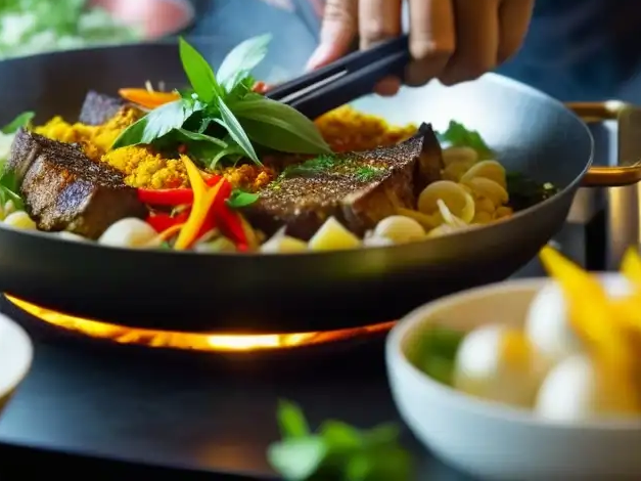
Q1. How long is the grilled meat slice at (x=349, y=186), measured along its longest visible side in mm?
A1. Approx. 107 millimeters

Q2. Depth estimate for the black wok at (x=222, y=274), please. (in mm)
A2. Approx. 1012 millimeters

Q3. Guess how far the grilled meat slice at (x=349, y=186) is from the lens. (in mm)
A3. Approx. 1126 millimeters

